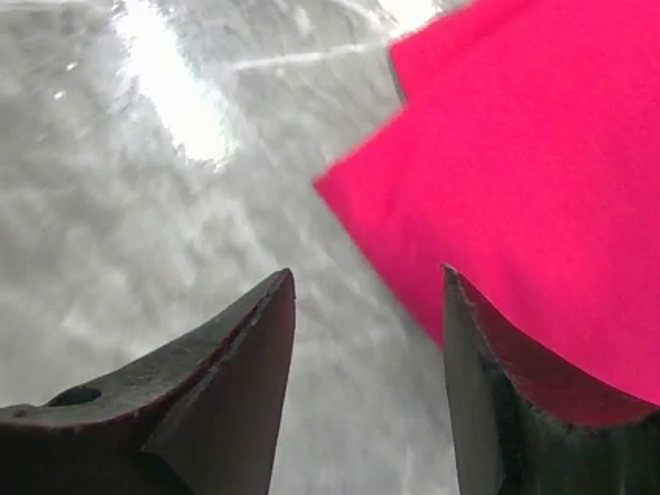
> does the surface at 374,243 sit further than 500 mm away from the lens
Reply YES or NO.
NO
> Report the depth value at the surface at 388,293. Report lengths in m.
0.223 m
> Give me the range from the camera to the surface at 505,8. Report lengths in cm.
19.4 cm
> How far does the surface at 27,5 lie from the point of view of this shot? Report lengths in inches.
8.3 in
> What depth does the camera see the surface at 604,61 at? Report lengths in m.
0.181 m
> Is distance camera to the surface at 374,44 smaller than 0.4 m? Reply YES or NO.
YES
